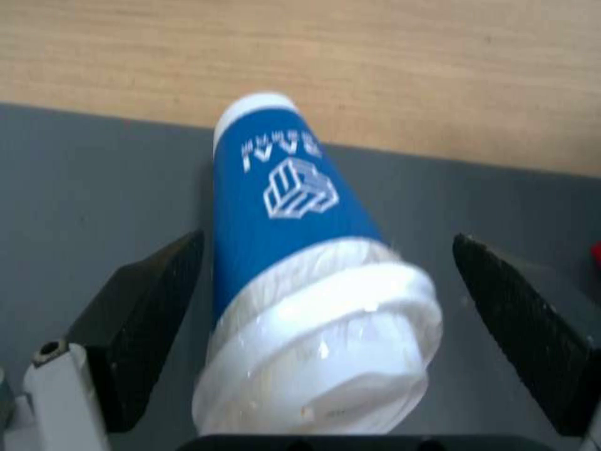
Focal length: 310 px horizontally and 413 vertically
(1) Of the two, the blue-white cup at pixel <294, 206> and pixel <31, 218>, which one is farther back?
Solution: Pixel <31, 218> is further.
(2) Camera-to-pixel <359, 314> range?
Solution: Maybe 3.3 in.
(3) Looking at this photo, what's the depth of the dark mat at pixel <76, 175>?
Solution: That's 7.6 in.
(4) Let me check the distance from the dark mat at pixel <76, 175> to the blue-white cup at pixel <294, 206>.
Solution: Close to 6.6 in.
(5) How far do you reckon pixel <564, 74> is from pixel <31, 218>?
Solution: That's roughly 18.4 in.
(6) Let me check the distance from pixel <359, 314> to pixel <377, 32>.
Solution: Somewhere around 11.3 in.
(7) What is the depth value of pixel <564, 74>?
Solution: 12.3 in or so.
